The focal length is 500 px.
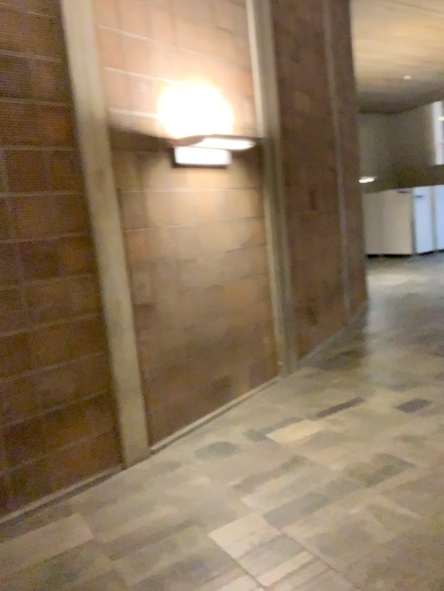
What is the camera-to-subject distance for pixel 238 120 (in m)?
4.30

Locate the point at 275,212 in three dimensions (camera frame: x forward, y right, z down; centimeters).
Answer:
(469, 49, -77)

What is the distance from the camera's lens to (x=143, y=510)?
2.78 meters

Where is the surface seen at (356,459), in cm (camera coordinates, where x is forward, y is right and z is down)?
(309, 83, 103)

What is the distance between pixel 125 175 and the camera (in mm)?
3275

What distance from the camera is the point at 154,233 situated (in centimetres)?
351

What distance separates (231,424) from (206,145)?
2.10 meters

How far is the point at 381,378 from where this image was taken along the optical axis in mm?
4473

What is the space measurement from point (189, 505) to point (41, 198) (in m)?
1.93

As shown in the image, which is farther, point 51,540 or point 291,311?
point 291,311

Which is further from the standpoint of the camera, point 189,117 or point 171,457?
point 189,117

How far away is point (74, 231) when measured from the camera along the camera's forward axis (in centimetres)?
301

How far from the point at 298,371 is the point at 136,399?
1.98 metres

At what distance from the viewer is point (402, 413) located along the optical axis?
3.71 meters

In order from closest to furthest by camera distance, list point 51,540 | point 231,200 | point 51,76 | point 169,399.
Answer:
point 51,540
point 51,76
point 169,399
point 231,200

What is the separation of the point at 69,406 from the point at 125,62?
2.24 meters

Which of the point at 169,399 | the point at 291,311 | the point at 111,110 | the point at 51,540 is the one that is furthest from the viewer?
the point at 291,311

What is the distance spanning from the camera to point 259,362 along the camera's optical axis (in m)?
4.53

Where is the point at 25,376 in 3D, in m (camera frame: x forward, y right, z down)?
(2.83, -1.12, 0.47)

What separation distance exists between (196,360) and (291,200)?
197cm

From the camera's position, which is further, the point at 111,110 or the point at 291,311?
the point at 291,311

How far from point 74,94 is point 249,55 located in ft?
6.46

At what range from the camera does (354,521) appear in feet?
8.15
